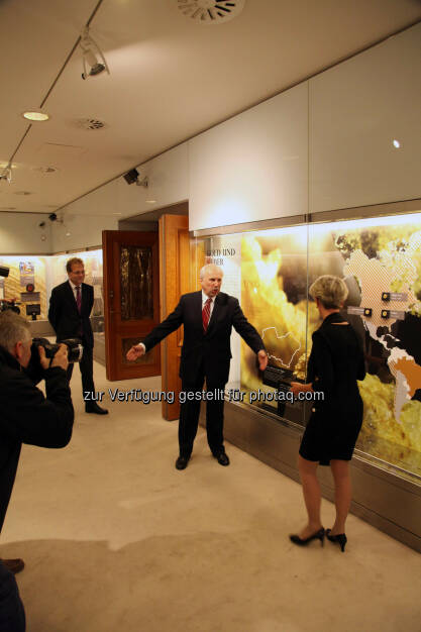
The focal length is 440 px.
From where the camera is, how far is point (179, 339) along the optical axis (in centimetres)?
471

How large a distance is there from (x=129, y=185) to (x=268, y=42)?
3.69 metres

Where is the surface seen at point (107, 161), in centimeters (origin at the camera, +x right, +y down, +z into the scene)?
(-128, -193, 549)

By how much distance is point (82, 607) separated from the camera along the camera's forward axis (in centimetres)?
216

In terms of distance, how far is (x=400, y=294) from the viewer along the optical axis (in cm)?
271

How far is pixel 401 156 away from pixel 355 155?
33cm

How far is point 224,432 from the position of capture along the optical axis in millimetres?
4289

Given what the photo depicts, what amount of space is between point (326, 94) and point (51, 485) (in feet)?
11.4

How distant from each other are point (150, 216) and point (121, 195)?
0.59 m

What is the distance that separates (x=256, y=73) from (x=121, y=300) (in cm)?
432

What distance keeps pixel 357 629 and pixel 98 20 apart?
10.8ft

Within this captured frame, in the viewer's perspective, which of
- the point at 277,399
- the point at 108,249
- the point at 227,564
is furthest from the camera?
the point at 108,249

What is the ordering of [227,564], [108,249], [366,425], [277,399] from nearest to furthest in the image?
[227,564] < [366,425] < [277,399] < [108,249]

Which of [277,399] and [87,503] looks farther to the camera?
[277,399]

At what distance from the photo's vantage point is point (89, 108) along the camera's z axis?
145 inches

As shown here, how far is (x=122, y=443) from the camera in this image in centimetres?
423

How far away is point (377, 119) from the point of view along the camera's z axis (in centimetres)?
262

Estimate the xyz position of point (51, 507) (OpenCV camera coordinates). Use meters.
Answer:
(-1.11, 1.34, 3.09)

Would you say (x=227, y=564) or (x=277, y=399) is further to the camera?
(x=277, y=399)

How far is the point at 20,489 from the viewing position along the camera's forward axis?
3.35m

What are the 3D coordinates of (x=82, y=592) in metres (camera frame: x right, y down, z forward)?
(-0.66, 1.41, 2.26)

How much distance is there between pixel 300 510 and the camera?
302cm
